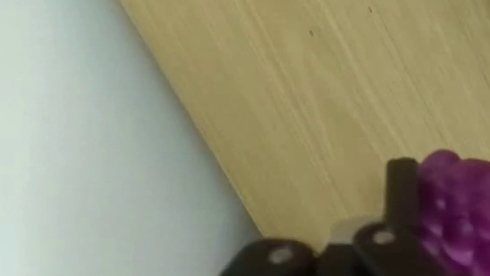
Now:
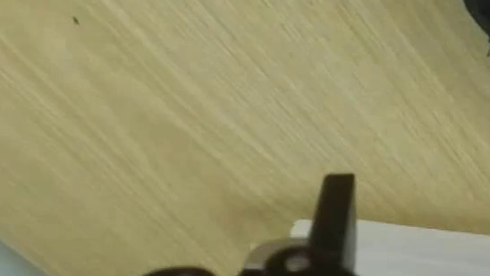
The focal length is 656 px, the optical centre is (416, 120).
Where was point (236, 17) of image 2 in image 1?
[411, 55]
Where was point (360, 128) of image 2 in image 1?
[477, 155]
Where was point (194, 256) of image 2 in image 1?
[341, 219]
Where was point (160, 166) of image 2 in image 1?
[336, 145]
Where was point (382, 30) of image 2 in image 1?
out of view
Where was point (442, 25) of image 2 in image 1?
out of view
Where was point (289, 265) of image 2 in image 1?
on the gripper
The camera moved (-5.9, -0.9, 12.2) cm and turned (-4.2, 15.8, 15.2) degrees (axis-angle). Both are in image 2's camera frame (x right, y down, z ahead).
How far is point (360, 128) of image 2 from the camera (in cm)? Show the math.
Same point in image 1: (477, 155)
Lens distortion: small
Without the rotation = (477, 155) rotated by (4.2, -15.8, -15.2) degrees = (297, 114)
Parallax in x = 297 − 360 = -63 px
Pixels from centre = 297 − 416 = -119 px
Depth = (focal length × move right − pixels from centre × move ahead) / parallax = (656 × (-5.9) − (-119) × 12.2) / (-63) = (-3870.4 − (-1451.8)) / (-63) = -2418.6 / (-63) = 38.4 cm
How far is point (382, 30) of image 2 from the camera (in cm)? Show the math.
Same point in image 1: out of view, so can't triangulate
Estimated depth ≈ 34.1 cm
